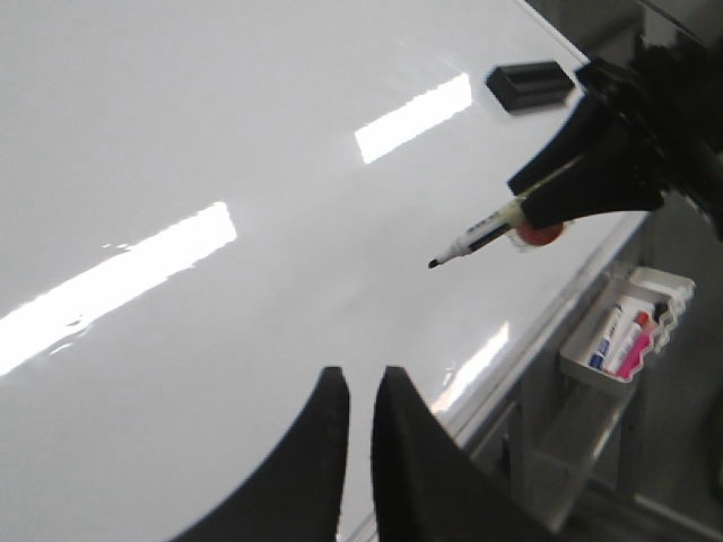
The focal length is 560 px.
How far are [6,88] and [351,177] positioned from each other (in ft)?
0.92

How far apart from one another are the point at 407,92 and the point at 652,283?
484 millimetres

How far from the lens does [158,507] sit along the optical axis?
323 millimetres

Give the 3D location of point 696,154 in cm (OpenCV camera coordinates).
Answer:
(16.5, -4.7, 27.7)

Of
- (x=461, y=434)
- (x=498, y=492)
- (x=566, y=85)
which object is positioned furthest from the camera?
(x=566, y=85)

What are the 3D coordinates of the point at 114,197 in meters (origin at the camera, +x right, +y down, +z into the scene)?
(-0.182, -0.038, 0.412)

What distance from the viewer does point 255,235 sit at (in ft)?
1.46

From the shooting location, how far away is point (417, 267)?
0.50 meters

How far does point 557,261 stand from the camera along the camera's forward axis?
57.8 centimetres

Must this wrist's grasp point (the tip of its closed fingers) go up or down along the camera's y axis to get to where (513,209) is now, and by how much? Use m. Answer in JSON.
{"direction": "up", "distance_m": 0.056}

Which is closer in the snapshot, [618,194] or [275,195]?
[618,194]

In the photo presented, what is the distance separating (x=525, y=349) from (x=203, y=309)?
11.05 inches

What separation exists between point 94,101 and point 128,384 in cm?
23.4

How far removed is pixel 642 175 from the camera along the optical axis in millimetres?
306

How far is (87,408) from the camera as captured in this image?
13.15 inches

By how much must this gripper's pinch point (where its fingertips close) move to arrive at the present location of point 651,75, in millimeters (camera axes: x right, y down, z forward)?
(151, -123, 176)

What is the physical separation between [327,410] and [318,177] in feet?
1.39

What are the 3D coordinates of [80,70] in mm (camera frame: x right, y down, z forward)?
(-228, -145, 457)

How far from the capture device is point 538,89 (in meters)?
0.70

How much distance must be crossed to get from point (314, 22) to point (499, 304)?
363 mm

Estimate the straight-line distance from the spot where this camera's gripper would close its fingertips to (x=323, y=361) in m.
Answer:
0.30

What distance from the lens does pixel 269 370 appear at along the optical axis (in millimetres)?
391

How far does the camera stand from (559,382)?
0.73 m

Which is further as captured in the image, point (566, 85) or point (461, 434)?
point (566, 85)

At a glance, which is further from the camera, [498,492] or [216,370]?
[216,370]

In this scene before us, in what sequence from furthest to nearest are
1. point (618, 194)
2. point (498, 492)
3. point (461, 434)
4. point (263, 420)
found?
point (461, 434)
point (263, 420)
point (618, 194)
point (498, 492)

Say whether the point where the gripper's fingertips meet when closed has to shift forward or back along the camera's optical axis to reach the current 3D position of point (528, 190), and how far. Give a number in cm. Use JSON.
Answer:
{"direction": "forward", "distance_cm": 21.3}
